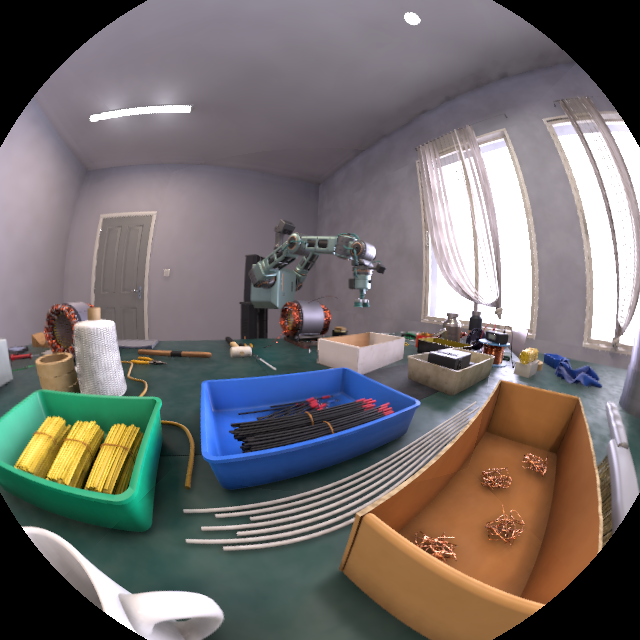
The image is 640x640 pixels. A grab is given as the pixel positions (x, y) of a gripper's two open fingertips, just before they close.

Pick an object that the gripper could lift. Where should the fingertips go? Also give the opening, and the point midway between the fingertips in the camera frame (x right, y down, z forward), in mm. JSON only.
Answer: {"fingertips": [[197, 442], [226, 437]], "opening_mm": 37, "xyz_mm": [-126, 139, 207]}

